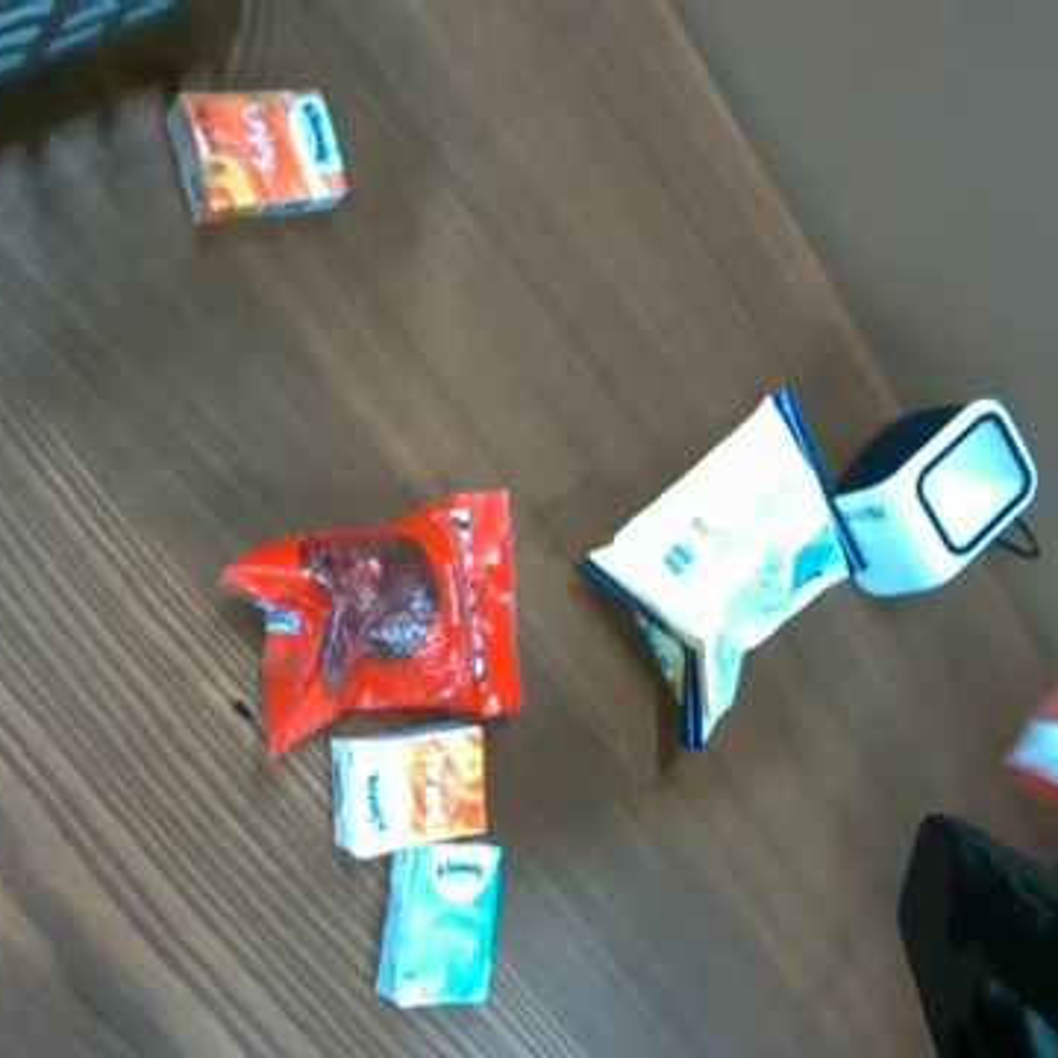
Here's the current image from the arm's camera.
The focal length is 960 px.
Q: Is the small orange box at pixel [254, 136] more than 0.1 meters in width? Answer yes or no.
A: no
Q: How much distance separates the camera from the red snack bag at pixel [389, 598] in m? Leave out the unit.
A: 0.43
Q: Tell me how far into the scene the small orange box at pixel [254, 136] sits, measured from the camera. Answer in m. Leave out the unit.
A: 0.44
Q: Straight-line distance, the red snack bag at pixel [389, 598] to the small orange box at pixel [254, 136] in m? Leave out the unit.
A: 0.22
